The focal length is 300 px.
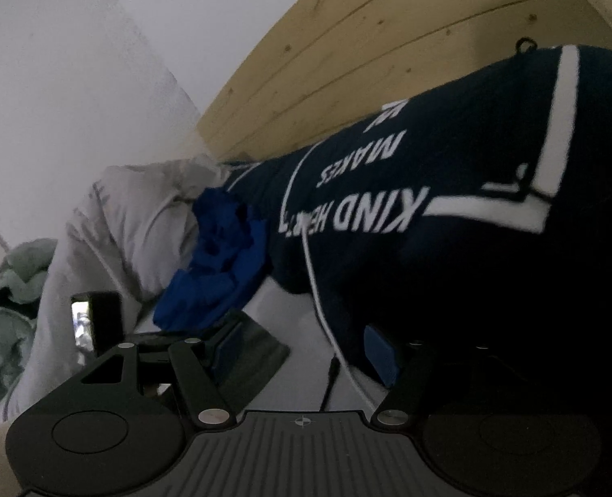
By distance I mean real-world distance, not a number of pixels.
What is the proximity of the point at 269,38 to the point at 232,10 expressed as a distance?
20.5 centimetres

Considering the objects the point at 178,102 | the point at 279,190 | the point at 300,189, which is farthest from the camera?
the point at 178,102

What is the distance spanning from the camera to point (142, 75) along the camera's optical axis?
3.196ft

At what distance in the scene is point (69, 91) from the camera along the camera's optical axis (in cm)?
82.4

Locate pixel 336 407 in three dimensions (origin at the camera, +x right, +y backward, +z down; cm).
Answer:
(2.3, -20.2, 11.6)

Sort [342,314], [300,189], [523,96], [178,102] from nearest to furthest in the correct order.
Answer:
[523,96]
[342,314]
[300,189]
[178,102]

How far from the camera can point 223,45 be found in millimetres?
714

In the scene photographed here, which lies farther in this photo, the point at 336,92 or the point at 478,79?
the point at 336,92

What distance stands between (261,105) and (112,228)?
0.477m

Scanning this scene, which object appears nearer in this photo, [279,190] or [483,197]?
[483,197]

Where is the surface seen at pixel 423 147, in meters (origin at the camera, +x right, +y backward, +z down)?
(0.072, -0.172, -0.063)

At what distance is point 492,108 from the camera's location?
4.87 inches

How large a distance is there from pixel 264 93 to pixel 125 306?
61.2 centimetres

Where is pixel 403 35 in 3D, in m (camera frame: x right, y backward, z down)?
(0.138, -0.343, -0.304)

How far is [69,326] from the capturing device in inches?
20.31

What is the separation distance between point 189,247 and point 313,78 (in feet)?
1.478

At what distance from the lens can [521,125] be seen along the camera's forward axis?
10.4 centimetres

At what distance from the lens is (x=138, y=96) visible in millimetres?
984

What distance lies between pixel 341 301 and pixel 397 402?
0.545 feet

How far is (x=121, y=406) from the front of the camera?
52 mm

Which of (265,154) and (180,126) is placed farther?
(180,126)

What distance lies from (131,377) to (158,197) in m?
0.662

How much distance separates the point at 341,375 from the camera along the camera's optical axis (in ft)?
0.743
